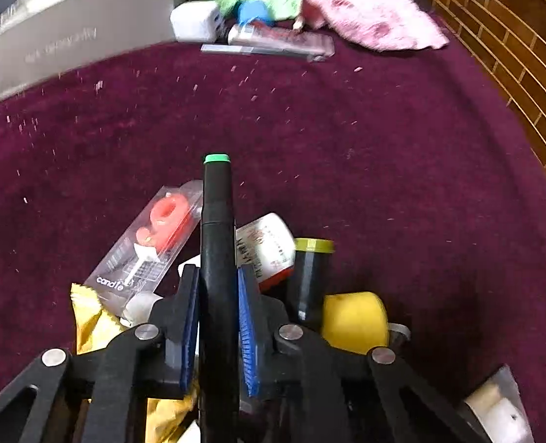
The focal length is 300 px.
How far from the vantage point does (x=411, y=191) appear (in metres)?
0.189

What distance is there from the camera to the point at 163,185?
7.73 inches

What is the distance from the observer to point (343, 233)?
0.585 ft

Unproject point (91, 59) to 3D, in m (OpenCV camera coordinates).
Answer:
(-0.203, -0.189, 0.268)

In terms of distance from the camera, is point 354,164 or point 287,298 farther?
point 354,164

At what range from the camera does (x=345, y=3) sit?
0.794 ft

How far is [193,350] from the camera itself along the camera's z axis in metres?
0.081

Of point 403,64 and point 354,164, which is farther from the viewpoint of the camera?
point 403,64

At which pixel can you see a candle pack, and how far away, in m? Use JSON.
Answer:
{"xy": [147, 254], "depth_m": 0.150}

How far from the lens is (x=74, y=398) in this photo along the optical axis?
5.6cm

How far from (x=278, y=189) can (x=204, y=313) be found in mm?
106

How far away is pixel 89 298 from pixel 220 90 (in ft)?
0.655

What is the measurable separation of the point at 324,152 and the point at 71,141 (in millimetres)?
216

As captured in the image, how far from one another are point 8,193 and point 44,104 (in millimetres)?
121

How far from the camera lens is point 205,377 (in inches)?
3.85

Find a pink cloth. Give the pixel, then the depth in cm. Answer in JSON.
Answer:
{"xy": [373, 13], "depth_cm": 24.1}

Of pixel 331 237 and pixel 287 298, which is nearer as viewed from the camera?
pixel 287 298

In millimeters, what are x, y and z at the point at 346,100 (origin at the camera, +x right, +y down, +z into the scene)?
(62, -95, 228)

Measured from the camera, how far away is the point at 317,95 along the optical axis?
0.231 m

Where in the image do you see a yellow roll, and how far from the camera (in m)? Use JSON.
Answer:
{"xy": [354, 318], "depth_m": 0.121}

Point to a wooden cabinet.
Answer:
(526, 39)
